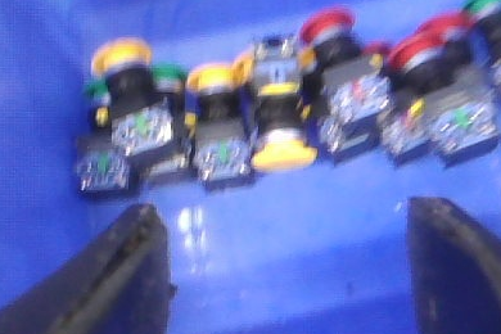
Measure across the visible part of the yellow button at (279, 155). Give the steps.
Actual size ~ 3.8 cm
Edge pixels: (251, 158), (317, 153)
Size in pixels = sqrt((317 - 251)**2 + (158 - 153)**2) = 66 px
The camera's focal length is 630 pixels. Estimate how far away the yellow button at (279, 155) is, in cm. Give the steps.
Depth = focal length * actual size / size in pixels = 630 * 3.8 / 66 = 36.3 cm
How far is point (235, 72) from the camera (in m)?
0.416
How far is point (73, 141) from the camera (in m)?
0.412
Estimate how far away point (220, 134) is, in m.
0.397
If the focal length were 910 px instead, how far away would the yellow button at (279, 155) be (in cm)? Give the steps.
Depth = focal length * actual size / size in pixels = 910 * 3.8 / 66 = 52.4 cm
